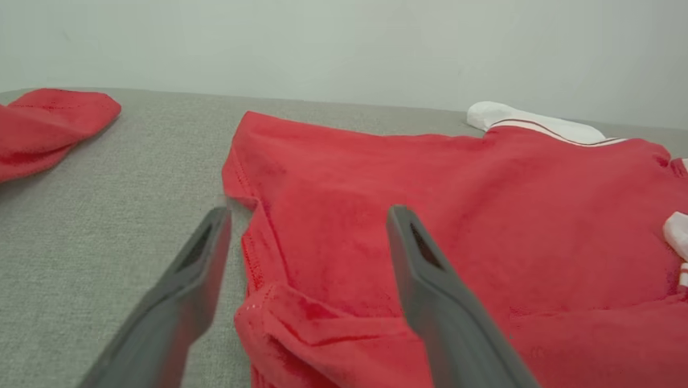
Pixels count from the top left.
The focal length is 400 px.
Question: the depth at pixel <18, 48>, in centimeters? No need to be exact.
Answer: About 46 centimeters from the camera.

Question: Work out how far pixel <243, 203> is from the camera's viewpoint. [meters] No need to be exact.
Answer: Close to 0.24 meters.

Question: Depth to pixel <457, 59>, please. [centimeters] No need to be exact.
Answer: It's about 58 centimeters away.

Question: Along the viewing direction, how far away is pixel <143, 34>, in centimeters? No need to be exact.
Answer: Somewhere near 49 centimeters.

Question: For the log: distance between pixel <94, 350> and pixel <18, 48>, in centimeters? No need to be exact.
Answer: roughly 52 centimeters

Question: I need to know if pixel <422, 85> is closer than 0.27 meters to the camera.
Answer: nope

